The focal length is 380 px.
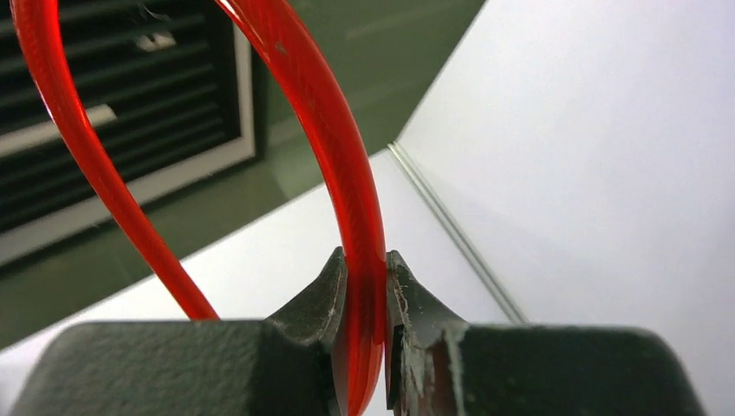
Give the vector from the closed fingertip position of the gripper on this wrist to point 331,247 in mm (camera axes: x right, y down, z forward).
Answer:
(-98, 69, 786)

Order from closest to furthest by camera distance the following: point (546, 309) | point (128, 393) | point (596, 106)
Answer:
point (128, 393) → point (596, 106) → point (546, 309)

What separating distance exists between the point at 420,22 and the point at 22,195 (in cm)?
178.7

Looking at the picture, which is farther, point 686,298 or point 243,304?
point 243,304

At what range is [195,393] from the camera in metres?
0.030

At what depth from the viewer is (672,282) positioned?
608 millimetres

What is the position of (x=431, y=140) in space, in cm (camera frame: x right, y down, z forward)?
(15.2, -18.1, 94.9)

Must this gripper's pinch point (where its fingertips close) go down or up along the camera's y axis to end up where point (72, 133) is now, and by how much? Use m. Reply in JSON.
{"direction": "up", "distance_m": 0.046}

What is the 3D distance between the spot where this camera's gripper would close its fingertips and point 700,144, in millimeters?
572

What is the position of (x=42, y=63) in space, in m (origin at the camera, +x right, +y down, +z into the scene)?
(-0.108, -0.049, 0.122)

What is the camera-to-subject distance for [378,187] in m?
1.020

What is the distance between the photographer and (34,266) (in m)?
1.915

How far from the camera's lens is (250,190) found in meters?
2.339

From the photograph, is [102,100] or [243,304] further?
[102,100]

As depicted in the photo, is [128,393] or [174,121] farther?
[174,121]

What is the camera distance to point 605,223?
65.9 cm

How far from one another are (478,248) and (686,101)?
0.574 m

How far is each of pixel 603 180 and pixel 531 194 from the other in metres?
0.152

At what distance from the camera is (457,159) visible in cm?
89.9

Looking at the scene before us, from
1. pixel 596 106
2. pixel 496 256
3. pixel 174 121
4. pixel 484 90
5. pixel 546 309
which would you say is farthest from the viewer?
pixel 174 121

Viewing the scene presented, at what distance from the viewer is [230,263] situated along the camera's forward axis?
860mm

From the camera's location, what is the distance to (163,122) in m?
1.761

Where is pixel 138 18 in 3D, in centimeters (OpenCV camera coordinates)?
(-85.4, -71.1, 135.9)

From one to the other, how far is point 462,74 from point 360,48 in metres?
0.636

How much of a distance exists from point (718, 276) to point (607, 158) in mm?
232

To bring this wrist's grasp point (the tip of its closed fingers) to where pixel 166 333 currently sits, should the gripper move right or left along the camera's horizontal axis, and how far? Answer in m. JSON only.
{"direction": "left", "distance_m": 0.018}

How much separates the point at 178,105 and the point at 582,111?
177.5 cm
